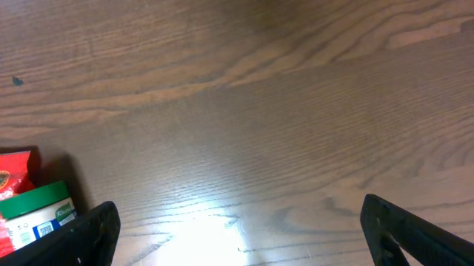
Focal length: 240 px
Lateral offset, tool tip to the red snack packet at [15, 183], in mm?
=> 282 left
Looking at the image, how far left or right of the fingertips is the green-lidded jar at [38, 210], in mm?
=> 227 left
how far ahead of the gripper tips is the green-lidded jar at [38, 210] along its axis
Give it in mm. Digits only.
=> 139
What is the projected distance from the fingertips to the red snack packet at [15, 183] along the approach direction, in mm? Digits only.
=> 176
